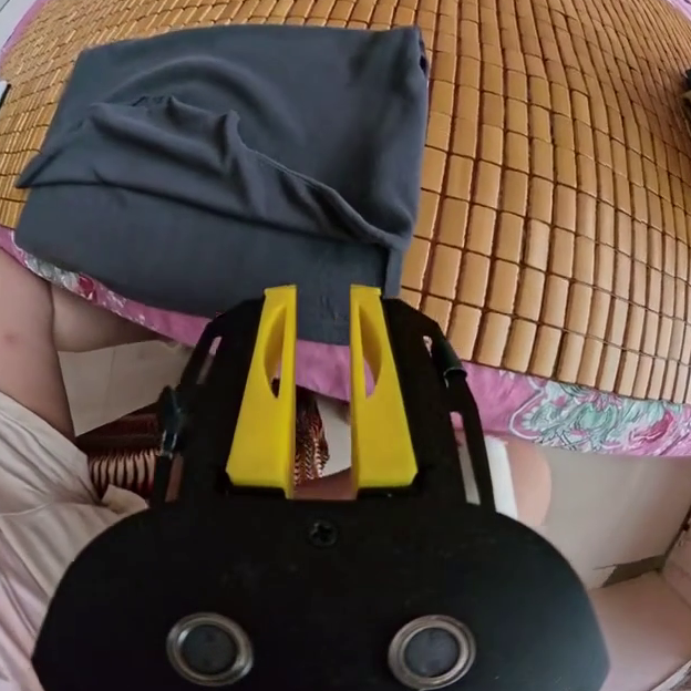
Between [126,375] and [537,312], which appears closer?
[537,312]

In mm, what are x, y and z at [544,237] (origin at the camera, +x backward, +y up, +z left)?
(-221, 83, -170)

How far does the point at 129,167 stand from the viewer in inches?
9.25

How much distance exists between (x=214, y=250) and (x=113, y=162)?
0.589ft

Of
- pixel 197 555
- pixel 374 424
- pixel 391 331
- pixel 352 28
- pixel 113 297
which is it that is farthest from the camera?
pixel 113 297

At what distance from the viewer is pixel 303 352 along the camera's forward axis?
0.810ft

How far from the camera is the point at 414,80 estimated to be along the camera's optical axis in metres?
0.197

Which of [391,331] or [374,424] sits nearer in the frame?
[374,424]

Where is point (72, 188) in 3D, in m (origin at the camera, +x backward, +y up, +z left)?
(-0.240, 0.168, 0.320)

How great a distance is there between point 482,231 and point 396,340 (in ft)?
0.608

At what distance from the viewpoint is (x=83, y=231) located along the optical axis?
9.64 inches

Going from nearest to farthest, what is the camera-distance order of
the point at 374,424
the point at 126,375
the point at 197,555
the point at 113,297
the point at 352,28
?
the point at 197,555 < the point at 374,424 < the point at 352,28 < the point at 113,297 < the point at 126,375

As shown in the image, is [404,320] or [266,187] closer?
[404,320]

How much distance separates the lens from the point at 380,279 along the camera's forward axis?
0.736ft

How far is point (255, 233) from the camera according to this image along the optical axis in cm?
23.2

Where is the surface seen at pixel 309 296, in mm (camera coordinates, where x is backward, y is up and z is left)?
(-232, 37, 27)

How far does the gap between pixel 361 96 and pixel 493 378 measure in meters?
0.269

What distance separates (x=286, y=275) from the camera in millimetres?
232

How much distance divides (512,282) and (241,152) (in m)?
0.256

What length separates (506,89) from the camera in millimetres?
211

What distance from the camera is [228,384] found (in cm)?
7.9

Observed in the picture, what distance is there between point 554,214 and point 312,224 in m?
0.211

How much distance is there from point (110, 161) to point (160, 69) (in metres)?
0.130
